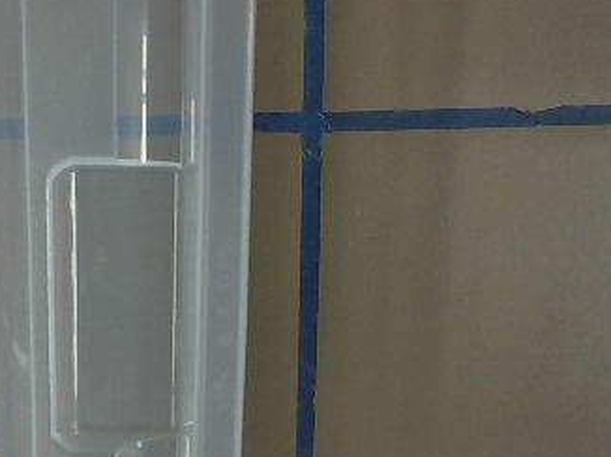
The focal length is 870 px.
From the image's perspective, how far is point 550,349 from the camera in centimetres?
49.1

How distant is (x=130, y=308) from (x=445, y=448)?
19.2 cm

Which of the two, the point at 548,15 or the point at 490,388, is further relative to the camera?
the point at 490,388

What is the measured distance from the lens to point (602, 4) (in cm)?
44.6

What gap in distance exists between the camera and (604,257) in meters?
0.483

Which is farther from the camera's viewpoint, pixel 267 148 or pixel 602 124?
pixel 602 124

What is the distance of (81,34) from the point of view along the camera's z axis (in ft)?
1.300

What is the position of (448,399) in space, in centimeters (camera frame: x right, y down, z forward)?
(7.7, 9.3, 48.7)

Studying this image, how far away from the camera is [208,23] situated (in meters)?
0.223

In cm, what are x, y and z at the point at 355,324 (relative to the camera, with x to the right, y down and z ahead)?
(2.6, 5.0, 46.4)

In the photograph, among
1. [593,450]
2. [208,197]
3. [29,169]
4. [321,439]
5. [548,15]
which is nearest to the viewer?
[208,197]

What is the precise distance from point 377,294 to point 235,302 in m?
0.224

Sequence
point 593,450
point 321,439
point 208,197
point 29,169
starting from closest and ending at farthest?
1. point 208,197
2. point 29,169
3. point 321,439
4. point 593,450

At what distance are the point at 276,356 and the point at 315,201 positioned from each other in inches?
3.36

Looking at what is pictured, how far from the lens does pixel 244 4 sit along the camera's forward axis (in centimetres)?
21.6

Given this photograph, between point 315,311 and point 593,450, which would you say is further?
point 593,450

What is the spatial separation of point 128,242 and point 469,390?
20.2 cm

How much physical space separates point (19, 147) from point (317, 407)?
207mm

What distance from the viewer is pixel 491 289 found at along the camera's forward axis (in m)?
0.474

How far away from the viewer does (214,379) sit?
252 millimetres

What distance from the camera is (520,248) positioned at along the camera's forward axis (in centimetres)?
47.1

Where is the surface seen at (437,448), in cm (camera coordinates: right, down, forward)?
(7.2, 12.1, 49.3)

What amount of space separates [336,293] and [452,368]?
0.259ft
